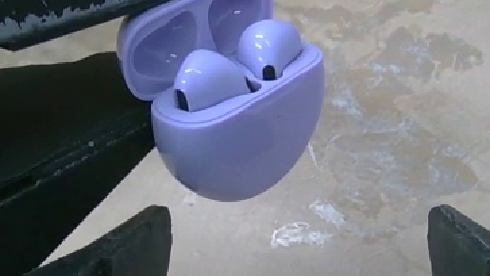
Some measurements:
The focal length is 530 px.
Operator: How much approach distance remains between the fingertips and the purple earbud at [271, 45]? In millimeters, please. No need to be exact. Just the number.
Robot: 19
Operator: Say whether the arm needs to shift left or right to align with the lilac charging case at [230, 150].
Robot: left
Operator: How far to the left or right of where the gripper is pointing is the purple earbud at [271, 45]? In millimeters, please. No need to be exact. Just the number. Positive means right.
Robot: -6
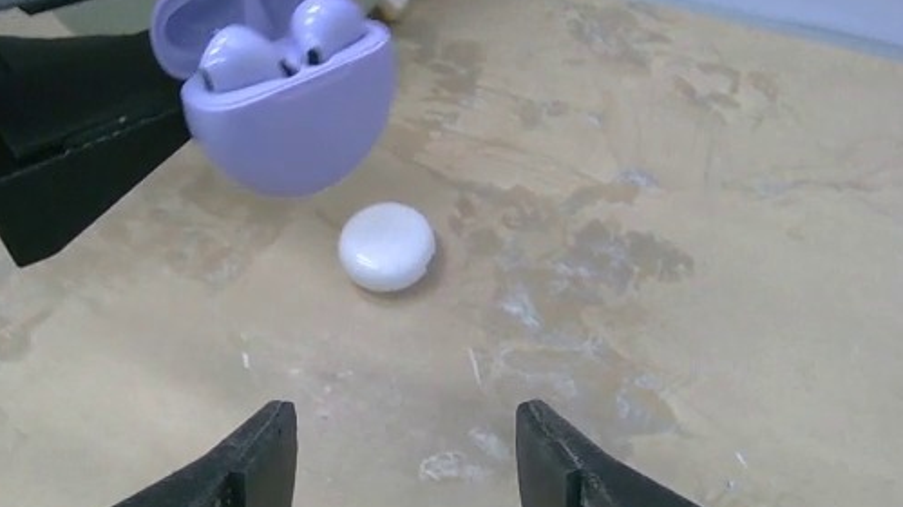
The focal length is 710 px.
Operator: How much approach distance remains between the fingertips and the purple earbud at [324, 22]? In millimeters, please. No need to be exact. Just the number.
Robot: 65
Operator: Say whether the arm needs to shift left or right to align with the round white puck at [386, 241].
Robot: left
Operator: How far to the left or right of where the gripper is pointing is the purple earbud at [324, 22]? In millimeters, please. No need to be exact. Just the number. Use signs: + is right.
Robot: -17
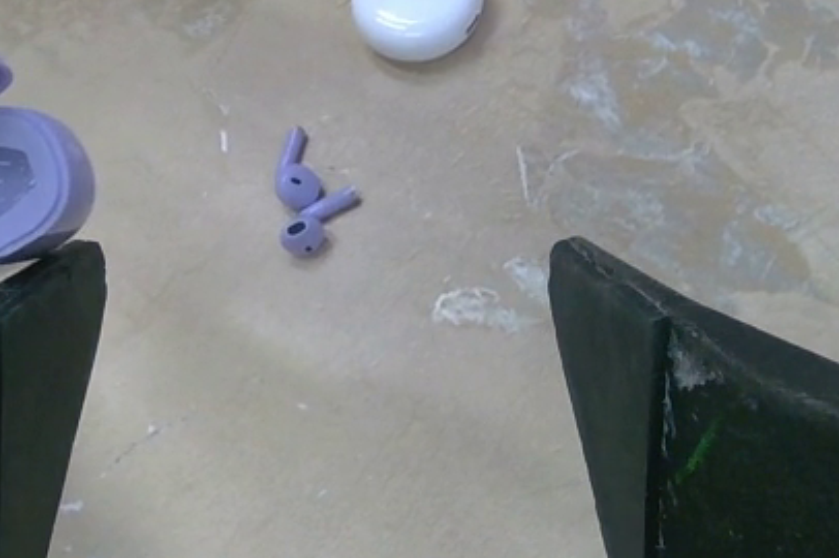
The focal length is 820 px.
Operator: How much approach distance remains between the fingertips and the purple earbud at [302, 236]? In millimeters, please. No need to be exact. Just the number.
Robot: 75
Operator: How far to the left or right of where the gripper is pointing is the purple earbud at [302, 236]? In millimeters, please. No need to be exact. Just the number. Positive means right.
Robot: -9
